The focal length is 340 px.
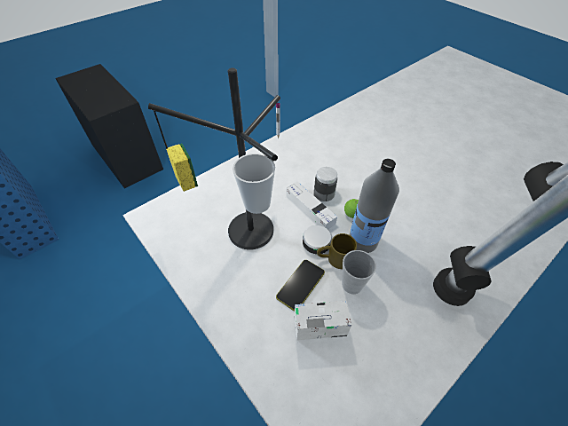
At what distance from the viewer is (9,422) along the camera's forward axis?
1467 mm

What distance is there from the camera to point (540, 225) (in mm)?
638

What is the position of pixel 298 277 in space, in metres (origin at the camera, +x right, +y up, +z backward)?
(0.040, -0.175, -0.922)

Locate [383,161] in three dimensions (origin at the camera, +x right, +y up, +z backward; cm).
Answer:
(22.7, 11.6, -76.9)

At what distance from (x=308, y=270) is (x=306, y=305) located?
5.86 inches

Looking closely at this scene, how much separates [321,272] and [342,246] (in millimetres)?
102

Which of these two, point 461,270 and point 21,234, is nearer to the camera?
point 461,270

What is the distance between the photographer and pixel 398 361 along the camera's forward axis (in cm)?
79.4

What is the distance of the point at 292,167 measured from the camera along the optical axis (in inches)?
47.45

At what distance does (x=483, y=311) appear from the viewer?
87.2 centimetres

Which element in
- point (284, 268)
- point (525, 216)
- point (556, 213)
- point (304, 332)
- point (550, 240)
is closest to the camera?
point (556, 213)

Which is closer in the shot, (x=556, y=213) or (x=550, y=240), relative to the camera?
(x=556, y=213)

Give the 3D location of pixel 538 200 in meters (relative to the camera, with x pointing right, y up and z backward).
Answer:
(0.479, 0.024, -0.638)

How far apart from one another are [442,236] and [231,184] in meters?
0.69

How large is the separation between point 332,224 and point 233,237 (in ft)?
0.98

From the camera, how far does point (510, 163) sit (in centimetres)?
122.4

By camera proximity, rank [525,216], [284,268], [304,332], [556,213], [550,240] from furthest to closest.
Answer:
[550,240]
[284,268]
[304,332]
[525,216]
[556,213]

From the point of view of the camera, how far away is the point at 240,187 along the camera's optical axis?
1.987 feet

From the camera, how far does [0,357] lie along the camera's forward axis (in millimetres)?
1634

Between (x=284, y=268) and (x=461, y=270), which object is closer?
(x=461, y=270)

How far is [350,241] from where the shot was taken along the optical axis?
942mm

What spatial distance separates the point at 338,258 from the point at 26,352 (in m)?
1.68

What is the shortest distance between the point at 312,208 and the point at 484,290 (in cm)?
51.8
